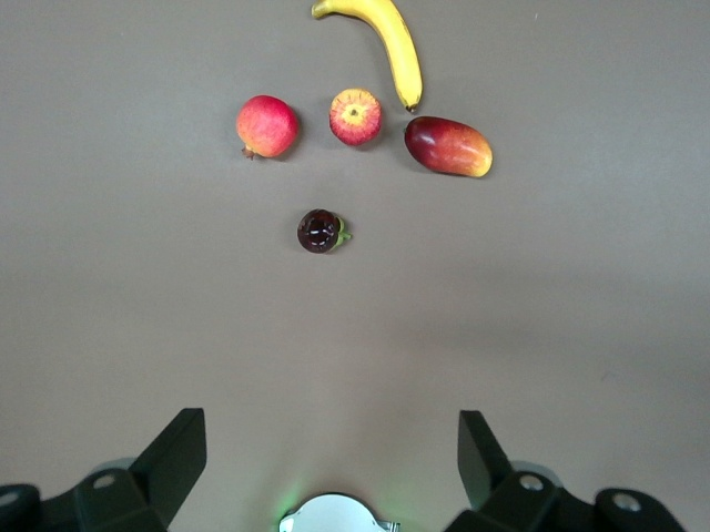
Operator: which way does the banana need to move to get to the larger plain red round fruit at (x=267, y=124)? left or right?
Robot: left
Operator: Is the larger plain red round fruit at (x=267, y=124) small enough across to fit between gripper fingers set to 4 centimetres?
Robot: no
